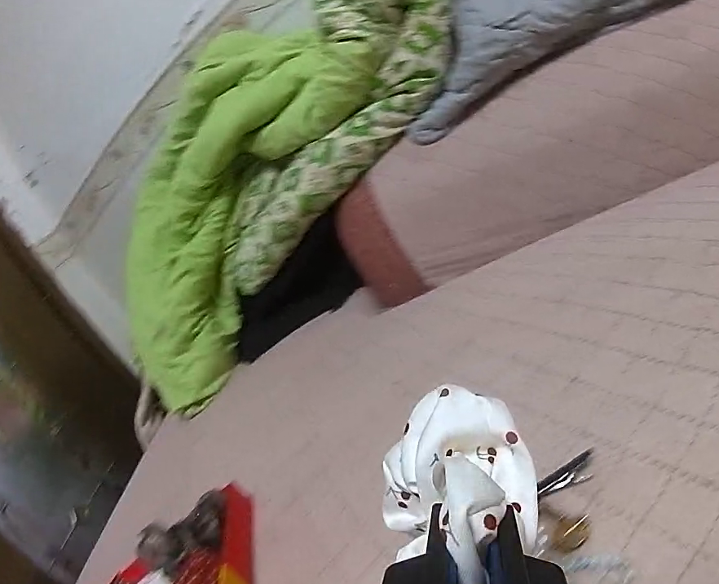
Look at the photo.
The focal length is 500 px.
The depth at pixel (122, 486) is 1.118 m.
The estimated depth of pixel (716, 93) from the camera is 0.430 m.
The estimated depth of pixel (380, 568) from the camera is 0.274 m.
The distance between the lens and pixel (474, 332) is 0.450 m.
